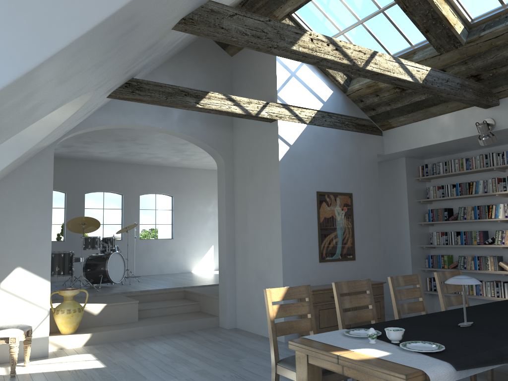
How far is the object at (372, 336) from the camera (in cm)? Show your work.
Endpoints: (372, 327), (372, 343)
Actual size ≈ 10.2 cm
Size in pixels = 343 - 327 = 16 px
Focal length ≈ 440 px
Depth = focal length · actual size / size in pixels = 440 · 10.2 / 16 = 280.5 cm
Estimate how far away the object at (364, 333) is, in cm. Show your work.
Endpoints: (343, 332), (381, 332)
Actual size ≈ 25.6 cm
Size in pixels = 381 - 343 = 38 px
Depth = focal length · actual size / size in pixels = 440 · 25.6 / 38 = 296.4 cm
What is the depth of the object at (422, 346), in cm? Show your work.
Endpoints: (400, 346), (444, 346)
Actual size ≈ 26.4 cm
Size in pixels = 444 - 400 = 44 px
Depth = focal length · actual size / size in pixels = 440 · 26.4 / 44 = 264.0 cm
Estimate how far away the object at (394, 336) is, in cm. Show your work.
Endpoints: (384, 329), (404, 329)
Actual size ≈ 12.8 cm
Size in pixels = 404 - 384 = 20 px
Depth = focal length · actual size / size in pixels = 440 · 12.8 / 20 = 281.6 cm
